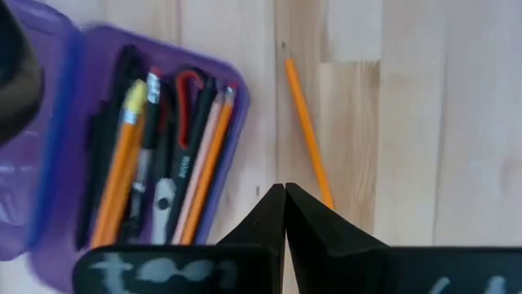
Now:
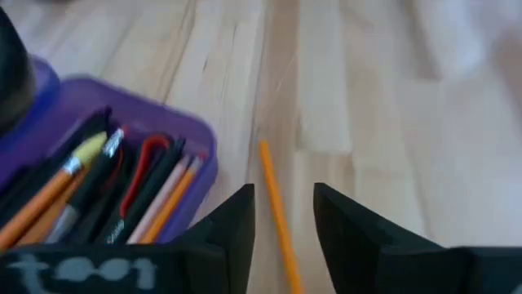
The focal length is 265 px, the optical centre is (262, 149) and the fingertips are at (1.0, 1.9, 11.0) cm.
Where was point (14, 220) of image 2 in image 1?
[111, 172]
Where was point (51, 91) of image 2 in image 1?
[78, 41]
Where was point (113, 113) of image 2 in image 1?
[137, 48]
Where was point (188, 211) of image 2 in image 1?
[234, 141]
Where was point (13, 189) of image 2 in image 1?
[94, 135]
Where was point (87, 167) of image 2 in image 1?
[142, 113]
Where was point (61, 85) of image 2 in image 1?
[85, 35]
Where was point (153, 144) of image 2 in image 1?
[186, 78]
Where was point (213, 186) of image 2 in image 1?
[248, 113]
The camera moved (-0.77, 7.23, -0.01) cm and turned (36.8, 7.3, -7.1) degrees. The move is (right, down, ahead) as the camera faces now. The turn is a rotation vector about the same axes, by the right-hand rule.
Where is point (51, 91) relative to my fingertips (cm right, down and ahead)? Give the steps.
Same point in image 1: (78, 41)
Lens distortion: small
Without the rotation = (78, 41) rotated by (-36.8, -7.3, 7.1) degrees = (44, 191)
Parallax in y = 191 − 91 = 100 px
Pixels from centre = 191 − 149 = 42 px
Depth = (focal length × move down − pixels from centre × move ahead) / parallax = (265 × 7.23 − 42 × (-0.01)) / 100 = (1915.95 − (-0.42)) / 100 = 1916.37 / 100 = 19.2 cm
Right of the camera ≈ -15.5 cm
Down from the camera ≈ -4.3 cm
From the fingertips = (right, down, depth) − fingertips = (-15.5, -4.3, 19.2) − (1.0, 1.9, 11.0) = (-16.5, -6.2, 8.2) cm
Between the fingers? no
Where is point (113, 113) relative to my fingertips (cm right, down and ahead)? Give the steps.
Same point in image 1: (137, 48)
Lens distortion: small
Without the rotation = (137, 48) rotated by (-36.8, -7.3, 7.1) degrees = (103, 206)
Parallax in y = 206 − 113 = 93 px
Pixels from centre = 206 − 149 = 57 px
Depth = (focal length × move down − pixels from centre × move ahead) / parallax = (265 × 7.23 − 57 × (-0.01)) / 93 = (1915.95 − (-0.57)) / 93 = 1916.52 / 93 = 20.6 cm
Right of the camera = (x − centre x) × depth / focal length = (113 − 262) × 20.6 / 265 = -11.6 cm
Down from the camera = (y − centre y) × depth / focal length = (113 − 149) × 20.6 / 265 = -2.8 cm
From the fingertips = (right, down, depth) − fingertips = (-11.6, -2.8, 20.6) − (1.0, 1.9, 11.0) = (-12.6, -4.7, 9.6) cm
Between the fingers? no
